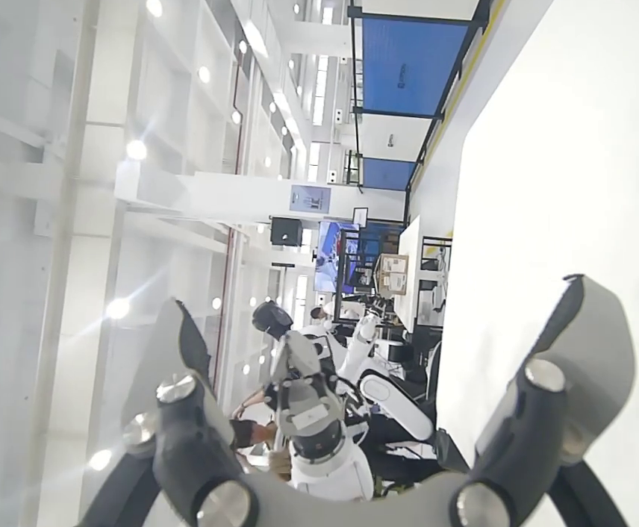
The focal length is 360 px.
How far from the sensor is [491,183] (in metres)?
0.484

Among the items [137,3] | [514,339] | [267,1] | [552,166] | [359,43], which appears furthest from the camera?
[267,1]

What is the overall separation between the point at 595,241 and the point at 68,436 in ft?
16.314

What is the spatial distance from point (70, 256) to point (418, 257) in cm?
387.7

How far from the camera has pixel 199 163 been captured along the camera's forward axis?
237.32 inches

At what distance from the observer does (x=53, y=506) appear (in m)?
3.708

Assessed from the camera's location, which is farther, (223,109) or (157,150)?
(223,109)

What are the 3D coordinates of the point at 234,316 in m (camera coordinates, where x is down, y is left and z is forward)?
(0.966, 1.462, 6.321)

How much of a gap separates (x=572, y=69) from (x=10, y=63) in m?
4.493

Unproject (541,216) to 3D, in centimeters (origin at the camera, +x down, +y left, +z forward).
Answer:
(-5.0, -23.5, 32.5)

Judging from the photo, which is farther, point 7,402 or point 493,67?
point 7,402

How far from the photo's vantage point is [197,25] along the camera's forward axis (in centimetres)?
549.9

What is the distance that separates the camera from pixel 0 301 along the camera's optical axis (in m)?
3.284

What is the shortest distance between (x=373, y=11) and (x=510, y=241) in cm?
289.6

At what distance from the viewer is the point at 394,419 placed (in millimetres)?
1828

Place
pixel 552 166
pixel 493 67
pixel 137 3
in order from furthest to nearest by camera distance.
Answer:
pixel 137 3, pixel 493 67, pixel 552 166

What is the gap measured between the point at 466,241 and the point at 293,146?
640.7cm

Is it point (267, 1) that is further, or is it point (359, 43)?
point (267, 1)

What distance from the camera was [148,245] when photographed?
4905 mm

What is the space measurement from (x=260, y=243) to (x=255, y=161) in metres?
1.496

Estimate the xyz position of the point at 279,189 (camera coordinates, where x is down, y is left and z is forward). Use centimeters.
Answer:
(-106.7, 50.3, 508.6)

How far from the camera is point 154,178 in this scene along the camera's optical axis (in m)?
4.533

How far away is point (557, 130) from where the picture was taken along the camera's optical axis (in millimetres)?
312
